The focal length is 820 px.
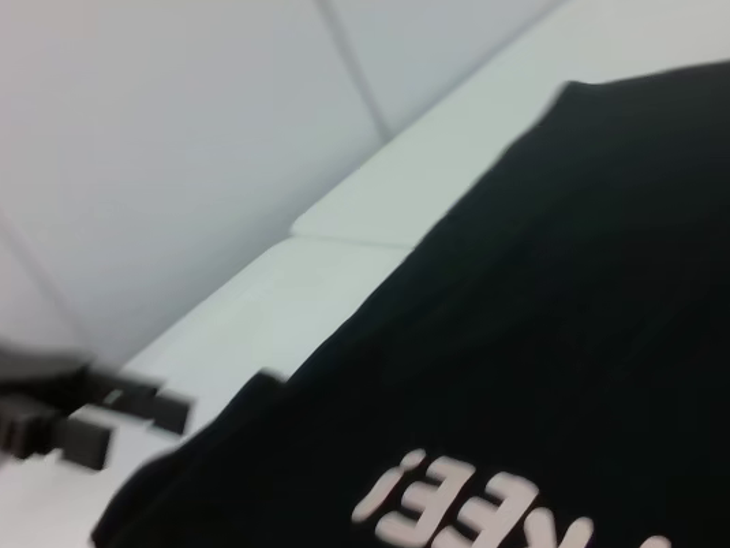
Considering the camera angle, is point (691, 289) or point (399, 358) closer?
point (691, 289)

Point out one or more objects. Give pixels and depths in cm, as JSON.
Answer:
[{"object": "shirt", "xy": [606, 294], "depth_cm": 49.3}]

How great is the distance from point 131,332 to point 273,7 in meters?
0.35

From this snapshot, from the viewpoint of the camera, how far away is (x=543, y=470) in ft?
1.32

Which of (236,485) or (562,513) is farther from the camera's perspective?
(236,485)

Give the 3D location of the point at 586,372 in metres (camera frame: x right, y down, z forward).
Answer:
(0.119, 0.053, 0.445)

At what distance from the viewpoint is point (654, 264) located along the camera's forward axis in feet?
1.62

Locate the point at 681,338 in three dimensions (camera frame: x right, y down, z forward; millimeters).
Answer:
(164, 33, 431)

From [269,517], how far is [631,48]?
0.58 meters

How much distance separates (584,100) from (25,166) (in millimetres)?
499

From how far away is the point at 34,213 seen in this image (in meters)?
0.74

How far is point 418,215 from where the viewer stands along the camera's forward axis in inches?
28.59

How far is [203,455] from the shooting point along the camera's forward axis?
0.55m

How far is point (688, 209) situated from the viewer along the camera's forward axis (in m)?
0.53

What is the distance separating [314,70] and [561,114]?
0.891 feet

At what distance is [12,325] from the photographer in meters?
0.74

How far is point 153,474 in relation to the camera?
565 mm

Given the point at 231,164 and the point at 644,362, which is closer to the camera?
the point at 644,362
